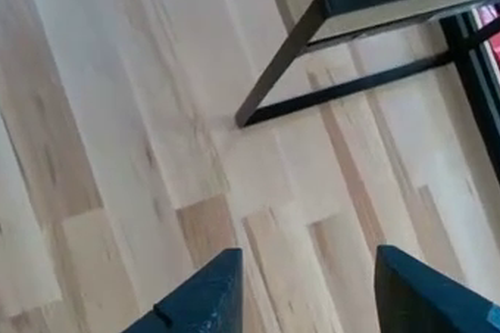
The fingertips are 24.4cm off the work surface.
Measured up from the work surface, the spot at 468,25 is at 2.0cm.
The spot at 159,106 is 0.0cm above the work surface.
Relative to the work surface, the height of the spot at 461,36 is 1.7cm.
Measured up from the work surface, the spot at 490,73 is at 2.0cm.
